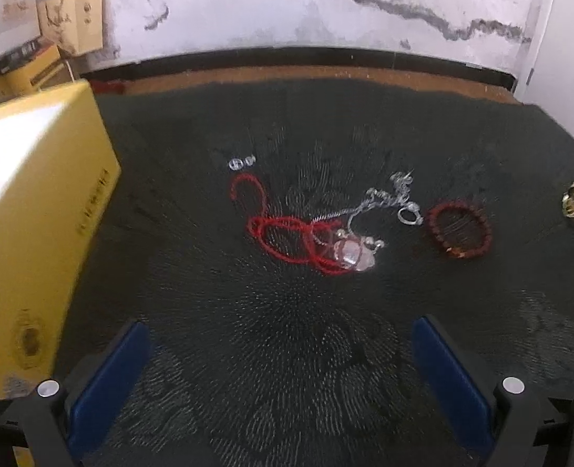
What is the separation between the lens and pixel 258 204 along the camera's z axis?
27.4 centimetres

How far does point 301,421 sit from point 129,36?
1.70 meters

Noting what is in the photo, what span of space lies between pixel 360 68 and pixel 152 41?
105.4 cm

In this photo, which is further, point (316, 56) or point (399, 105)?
point (316, 56)

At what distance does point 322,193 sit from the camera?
0.927 ft

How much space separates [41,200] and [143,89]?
1.45 meters

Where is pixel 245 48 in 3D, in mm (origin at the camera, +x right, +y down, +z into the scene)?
(-194, -890, 1370)

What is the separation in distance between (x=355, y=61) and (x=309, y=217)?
1488 millimetres

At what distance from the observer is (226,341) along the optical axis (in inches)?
7.92

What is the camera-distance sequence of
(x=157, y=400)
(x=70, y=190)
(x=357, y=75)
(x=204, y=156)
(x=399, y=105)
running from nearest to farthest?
1. (x=157, y=400)
2. (x=70, y=190)
3. (x=204, y=156)
4. (x=399, y=105)
5. (x=357, y=75)

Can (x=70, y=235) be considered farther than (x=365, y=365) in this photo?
Yes

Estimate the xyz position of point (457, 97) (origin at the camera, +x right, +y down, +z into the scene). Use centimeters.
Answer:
(26.8, -20.9, 42.2)

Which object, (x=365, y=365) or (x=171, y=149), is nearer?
(x=365, y=365)

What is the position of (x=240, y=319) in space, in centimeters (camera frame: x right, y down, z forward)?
(-3.1, 5.8, 21.1)

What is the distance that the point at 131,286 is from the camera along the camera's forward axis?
223mm

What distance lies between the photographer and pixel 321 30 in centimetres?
132.1

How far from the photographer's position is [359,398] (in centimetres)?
17.9

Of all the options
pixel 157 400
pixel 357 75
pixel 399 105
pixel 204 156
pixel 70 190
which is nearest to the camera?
pixel 157 400

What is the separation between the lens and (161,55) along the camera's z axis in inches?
53.16

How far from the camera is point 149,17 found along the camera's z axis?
117.5 centimetres

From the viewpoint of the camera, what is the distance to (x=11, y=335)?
13.6 centimetres

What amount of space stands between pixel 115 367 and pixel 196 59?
5.357 ft

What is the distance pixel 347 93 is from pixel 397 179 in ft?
0.56
